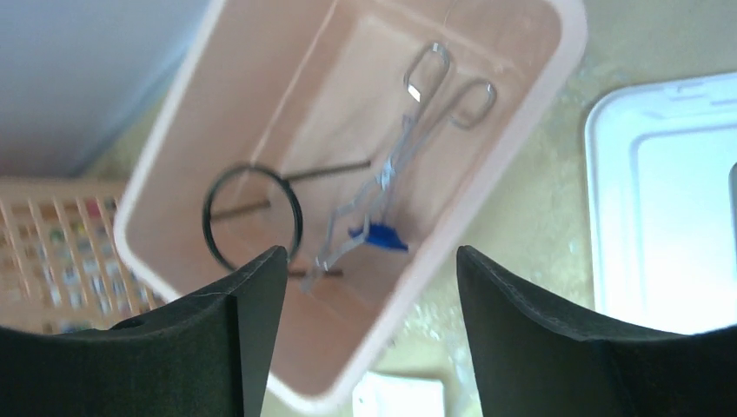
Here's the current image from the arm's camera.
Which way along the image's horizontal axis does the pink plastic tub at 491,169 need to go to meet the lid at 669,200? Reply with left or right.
right
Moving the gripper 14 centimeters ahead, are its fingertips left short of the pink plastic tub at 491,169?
No.
